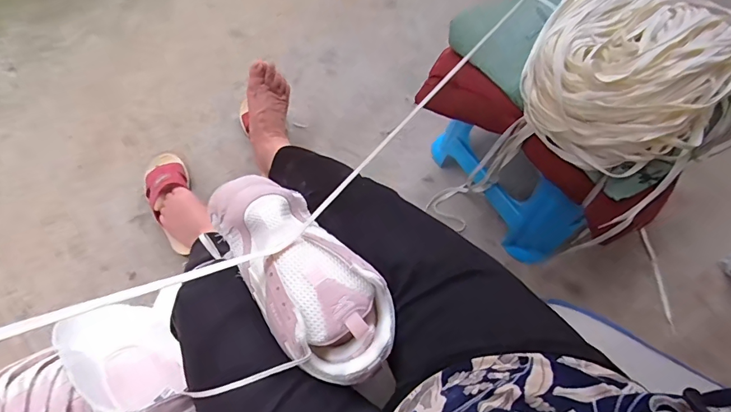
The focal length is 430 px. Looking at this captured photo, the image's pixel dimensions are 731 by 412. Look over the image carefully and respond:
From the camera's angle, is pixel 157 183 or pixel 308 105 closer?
pixel 157 183

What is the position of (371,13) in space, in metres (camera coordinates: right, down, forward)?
(0.013, -0.438, 0.971)

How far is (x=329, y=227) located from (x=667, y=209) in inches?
29.75

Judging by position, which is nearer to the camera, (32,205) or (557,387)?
(557,387)

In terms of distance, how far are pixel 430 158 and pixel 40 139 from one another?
2.738 ft

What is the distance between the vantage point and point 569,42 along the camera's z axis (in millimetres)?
496

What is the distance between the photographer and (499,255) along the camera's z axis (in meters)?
0.817

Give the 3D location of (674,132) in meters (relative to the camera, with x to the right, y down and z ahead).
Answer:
(0.360, -0.086, 0.498)

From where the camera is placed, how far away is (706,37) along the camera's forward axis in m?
0.536

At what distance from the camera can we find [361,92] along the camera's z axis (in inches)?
37.26

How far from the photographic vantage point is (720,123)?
0.566 meters

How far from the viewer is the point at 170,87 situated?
0.989m

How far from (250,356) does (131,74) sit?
870mm

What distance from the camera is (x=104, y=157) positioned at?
0.909 metres

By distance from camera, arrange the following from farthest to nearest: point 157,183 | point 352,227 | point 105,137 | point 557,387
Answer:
1. point 105,137
2. point 157,183
3. point 352,227
4. point 557,387

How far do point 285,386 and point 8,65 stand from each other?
1119 millimetres

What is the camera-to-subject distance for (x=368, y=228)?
480mm

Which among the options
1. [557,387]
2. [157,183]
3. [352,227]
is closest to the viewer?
[557,387]

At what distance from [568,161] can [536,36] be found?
0.172 m

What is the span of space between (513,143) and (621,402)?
405 mm

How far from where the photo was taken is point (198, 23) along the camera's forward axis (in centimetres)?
102.9

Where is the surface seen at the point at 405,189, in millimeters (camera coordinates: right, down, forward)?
(82, -33, 876)

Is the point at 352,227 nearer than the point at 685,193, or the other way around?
the point at 352,227
